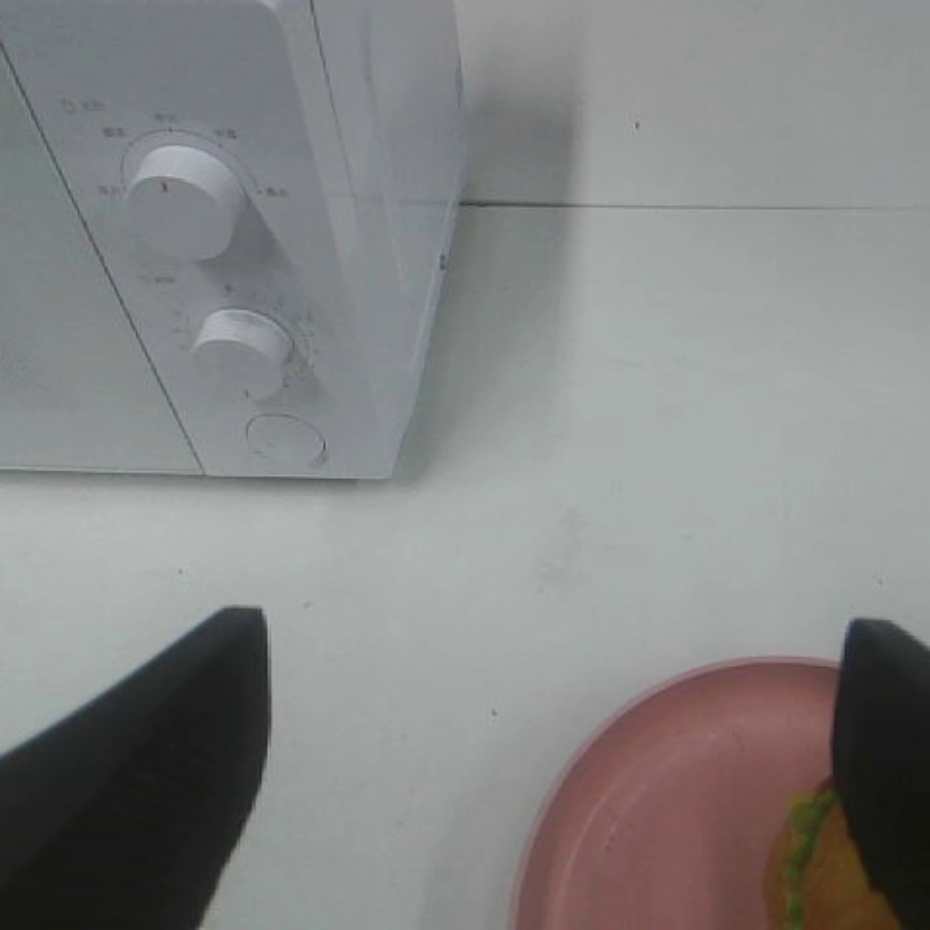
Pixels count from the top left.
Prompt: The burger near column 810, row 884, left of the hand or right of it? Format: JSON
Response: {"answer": "right"}

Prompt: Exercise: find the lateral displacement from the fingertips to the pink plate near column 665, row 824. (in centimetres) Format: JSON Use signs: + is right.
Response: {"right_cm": 4.3}

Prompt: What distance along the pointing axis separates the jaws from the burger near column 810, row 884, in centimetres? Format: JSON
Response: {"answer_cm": 12.5}

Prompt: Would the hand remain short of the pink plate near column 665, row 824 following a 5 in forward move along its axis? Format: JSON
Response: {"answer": true}

